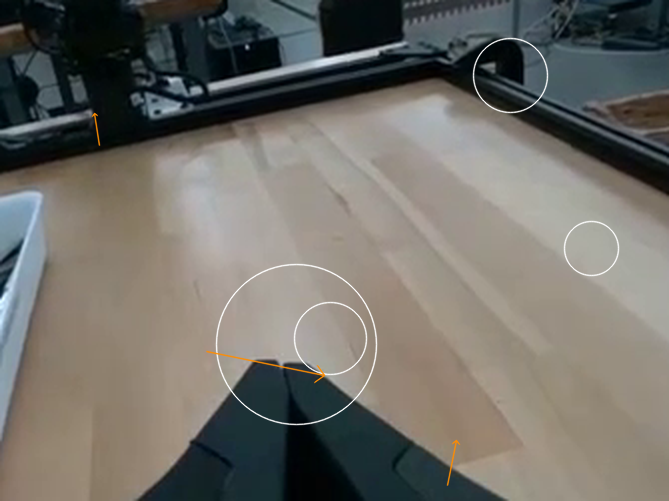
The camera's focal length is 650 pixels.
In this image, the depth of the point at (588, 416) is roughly 0.300 meters.
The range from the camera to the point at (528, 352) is 0.338 meters.
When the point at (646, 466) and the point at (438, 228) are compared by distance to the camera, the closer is the point at (646, 466).
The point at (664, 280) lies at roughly 0.385 meters from the camera.
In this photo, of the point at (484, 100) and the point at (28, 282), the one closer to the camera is the point at (28, 282).
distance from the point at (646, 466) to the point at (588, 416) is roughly 0.031 meters
